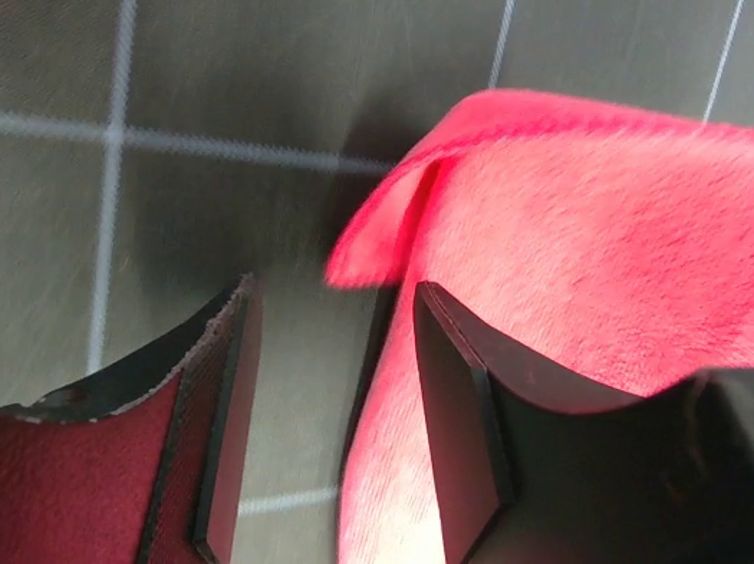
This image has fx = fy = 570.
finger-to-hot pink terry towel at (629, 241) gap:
0.092 meters
